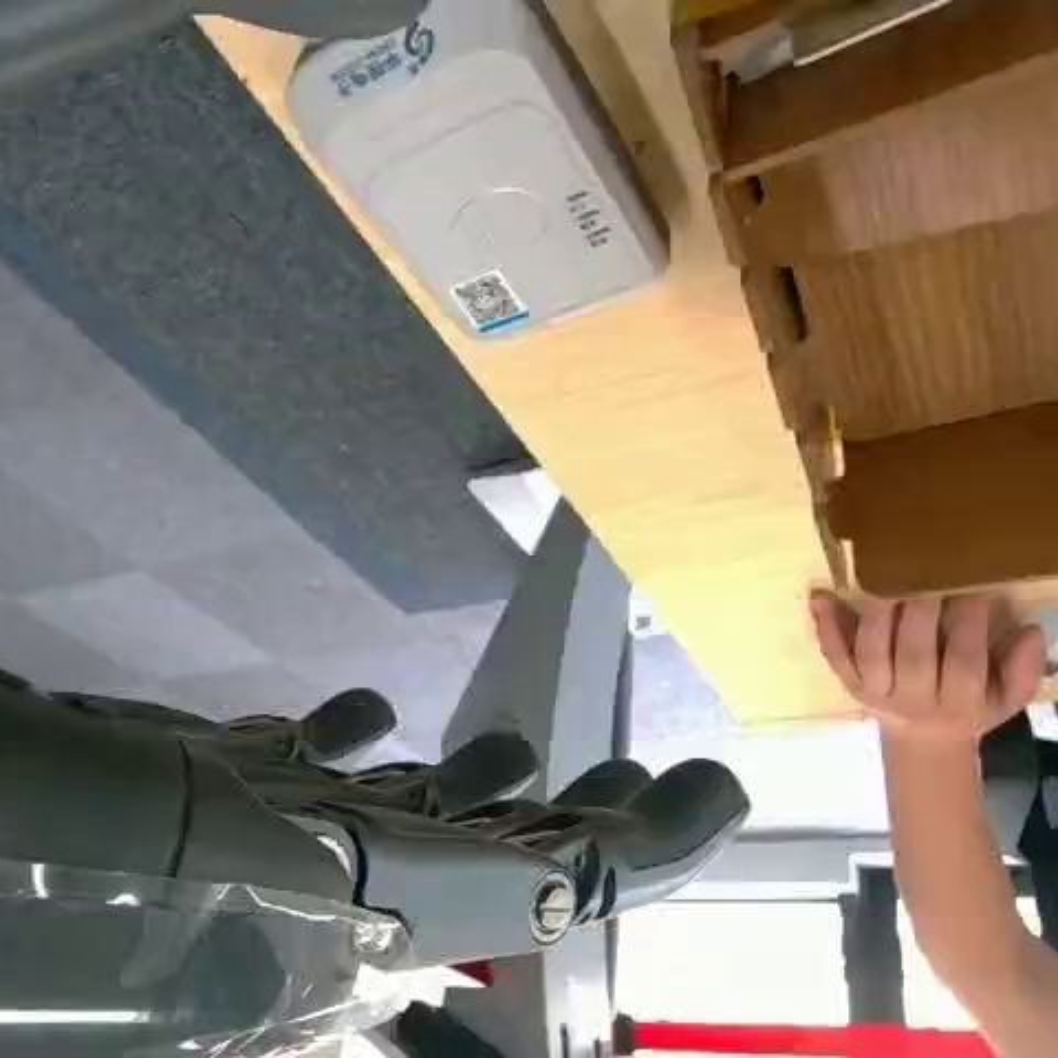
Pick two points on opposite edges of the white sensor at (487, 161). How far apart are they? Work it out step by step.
Physical size ≈ 8.5 cm
Edge pixels: (366, 215), (596, 113)
Apparent size = √((596 - 366)² + (215 - 113)²) = 252 px
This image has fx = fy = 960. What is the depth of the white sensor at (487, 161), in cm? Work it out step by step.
Distance from the camera = focal length × physical size / apparent size = 960 × 8.5 / 252 = 32.4 cm
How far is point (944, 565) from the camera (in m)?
0.283
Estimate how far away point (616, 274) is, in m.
0.337
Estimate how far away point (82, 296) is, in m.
1.506
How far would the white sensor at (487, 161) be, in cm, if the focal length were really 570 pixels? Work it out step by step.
Distance from the camera = focal length × physical size / apparent size = 570 × 8.5 / 252 = 19.2 cm
